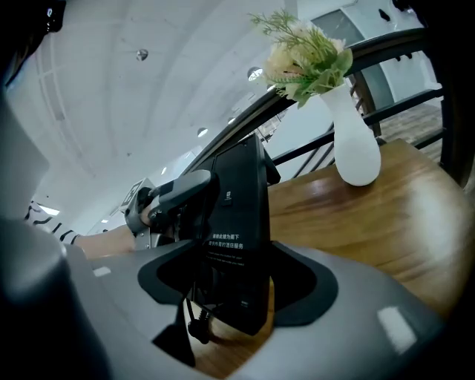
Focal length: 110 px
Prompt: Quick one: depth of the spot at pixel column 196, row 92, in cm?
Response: Somewhere near 349.6 cm.

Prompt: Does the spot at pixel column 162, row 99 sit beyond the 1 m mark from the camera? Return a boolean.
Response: true

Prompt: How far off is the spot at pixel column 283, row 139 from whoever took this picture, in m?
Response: 1.808 m, roughly.

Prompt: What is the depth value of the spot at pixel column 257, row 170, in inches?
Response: About 4.4 in.

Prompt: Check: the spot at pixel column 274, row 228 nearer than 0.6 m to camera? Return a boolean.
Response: true

